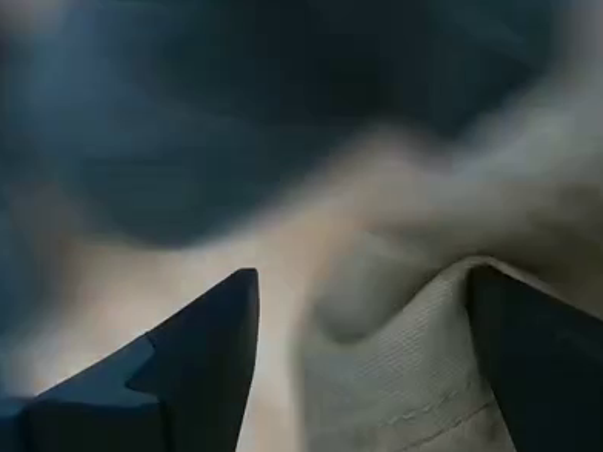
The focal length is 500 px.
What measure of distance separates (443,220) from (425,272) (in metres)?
0.013

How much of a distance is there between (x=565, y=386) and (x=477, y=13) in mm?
92

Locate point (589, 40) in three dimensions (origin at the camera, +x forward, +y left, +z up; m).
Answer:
(0.110, -0.066, 0.043)

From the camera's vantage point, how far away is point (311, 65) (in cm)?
14.7

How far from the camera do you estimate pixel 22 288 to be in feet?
0.674

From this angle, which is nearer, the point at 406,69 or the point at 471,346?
the point at 471,346

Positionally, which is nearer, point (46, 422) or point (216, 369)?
point (46, 422)

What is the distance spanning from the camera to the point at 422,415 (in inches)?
4.47

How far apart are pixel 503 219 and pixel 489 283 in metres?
0.021

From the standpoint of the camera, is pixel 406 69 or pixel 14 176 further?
pixel 14 176

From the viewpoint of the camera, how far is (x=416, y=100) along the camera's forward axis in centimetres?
13.2

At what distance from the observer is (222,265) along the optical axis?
0.560ft

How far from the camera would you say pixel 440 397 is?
0.111 meters

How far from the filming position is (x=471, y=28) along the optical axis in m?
0.123

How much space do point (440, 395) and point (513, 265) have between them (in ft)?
0.113

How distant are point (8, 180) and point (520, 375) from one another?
0.658ft

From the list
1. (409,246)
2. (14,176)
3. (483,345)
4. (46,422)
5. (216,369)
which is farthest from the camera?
(14,176)

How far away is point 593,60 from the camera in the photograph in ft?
0.359

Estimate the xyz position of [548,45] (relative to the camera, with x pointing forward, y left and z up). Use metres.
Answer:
(0.114, -0.059, 0.043)

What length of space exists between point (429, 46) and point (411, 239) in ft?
0.170

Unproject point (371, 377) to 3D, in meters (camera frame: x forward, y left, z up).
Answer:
(0.116, -0.016, -0.035)

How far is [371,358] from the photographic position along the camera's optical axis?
4.53 inches

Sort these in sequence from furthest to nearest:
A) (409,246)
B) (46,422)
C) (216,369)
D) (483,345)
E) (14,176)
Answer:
1. (14,176)
2. (409,246)
3. (483,345)
4. (216,369)
5. (46,422)
